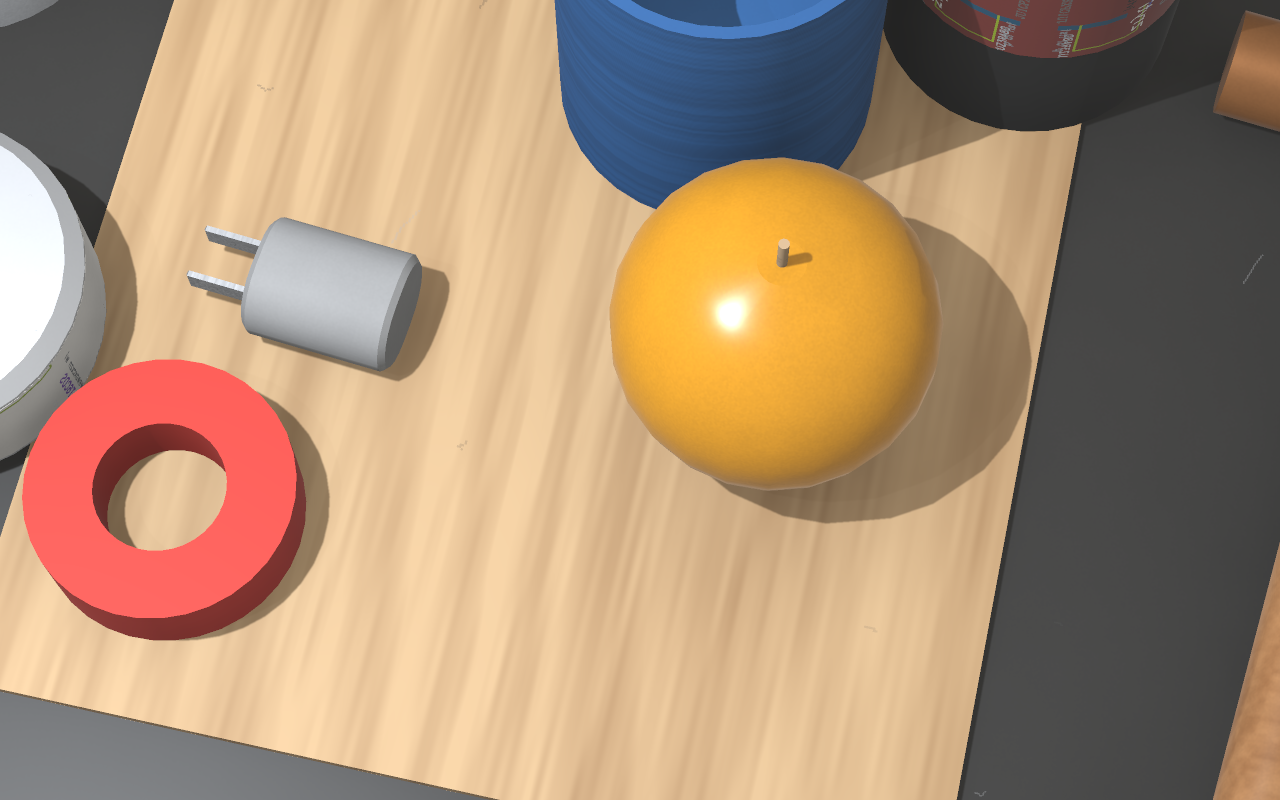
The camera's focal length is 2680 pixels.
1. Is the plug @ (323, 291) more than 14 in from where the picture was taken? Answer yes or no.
Yes.
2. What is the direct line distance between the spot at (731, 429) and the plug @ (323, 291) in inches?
4.4 in.
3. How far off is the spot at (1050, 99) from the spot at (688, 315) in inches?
5.1 in.
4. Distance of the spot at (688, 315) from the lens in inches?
23.6 in.
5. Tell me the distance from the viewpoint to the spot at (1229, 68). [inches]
26.5 in.
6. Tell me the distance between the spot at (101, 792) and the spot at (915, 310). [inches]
8.7 in.
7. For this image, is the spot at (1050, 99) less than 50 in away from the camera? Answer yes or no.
Yes.
